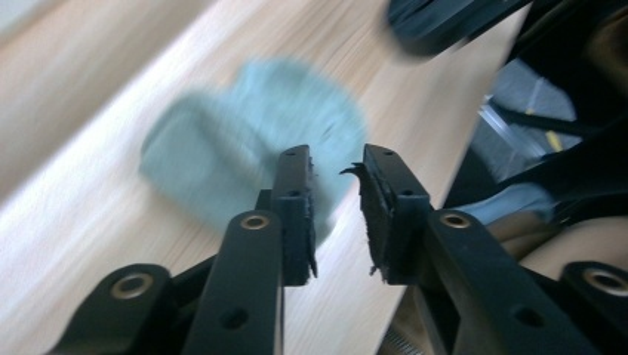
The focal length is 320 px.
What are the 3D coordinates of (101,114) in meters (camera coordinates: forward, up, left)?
(0.139, 0.028, 0.093)

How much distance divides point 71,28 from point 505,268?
185mm

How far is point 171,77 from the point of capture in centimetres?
15.5

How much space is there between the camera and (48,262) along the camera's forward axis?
4.82 inches

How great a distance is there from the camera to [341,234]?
0.570 ft

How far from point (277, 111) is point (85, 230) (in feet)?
0.329

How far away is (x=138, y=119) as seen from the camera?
14.5 cm

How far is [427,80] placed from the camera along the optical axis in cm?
22.3

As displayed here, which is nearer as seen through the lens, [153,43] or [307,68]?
[153,43]

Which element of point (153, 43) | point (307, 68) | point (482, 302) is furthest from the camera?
point (307, 68)

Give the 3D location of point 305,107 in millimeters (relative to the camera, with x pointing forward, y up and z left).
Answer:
(175, 38, 5)

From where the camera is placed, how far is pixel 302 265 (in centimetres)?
8.6

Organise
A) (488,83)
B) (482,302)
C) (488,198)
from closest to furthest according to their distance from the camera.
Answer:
(482,302) < (488,83) < (488,198)

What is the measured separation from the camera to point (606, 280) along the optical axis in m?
0.063

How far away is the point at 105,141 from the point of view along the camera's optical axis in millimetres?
138

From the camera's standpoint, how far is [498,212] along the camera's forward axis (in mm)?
306

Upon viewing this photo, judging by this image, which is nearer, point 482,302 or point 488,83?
point 482,302

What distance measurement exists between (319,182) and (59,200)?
113 mm

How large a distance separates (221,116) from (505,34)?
0.838 feet

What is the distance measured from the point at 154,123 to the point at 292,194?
0.097 m

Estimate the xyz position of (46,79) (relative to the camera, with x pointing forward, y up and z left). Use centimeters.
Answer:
(13.4, 4.2, 11.2)

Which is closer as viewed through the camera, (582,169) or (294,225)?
(294,225)

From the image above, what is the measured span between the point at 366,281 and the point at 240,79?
12.7cm
